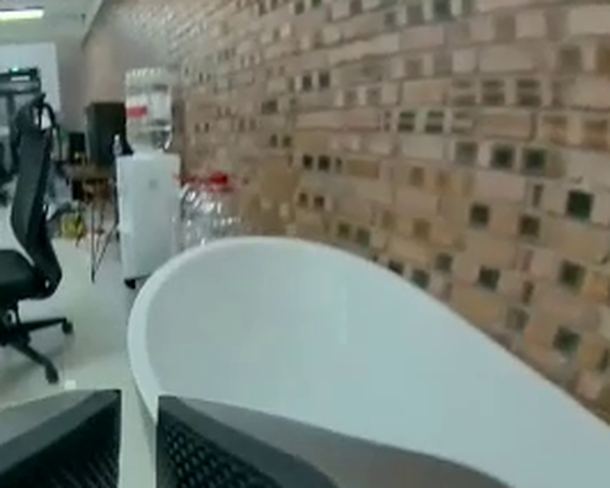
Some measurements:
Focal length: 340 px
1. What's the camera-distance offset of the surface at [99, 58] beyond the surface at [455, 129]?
approx. 229.4 cm
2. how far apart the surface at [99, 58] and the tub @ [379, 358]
approx. 400.7 cm
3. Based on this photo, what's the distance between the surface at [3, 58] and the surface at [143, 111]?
approx. 396.4 cm
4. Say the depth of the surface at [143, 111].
approx. 153.5 cm
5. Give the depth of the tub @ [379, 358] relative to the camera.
approx. 87.9 cm
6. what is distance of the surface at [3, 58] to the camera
approx. 308.5 cm
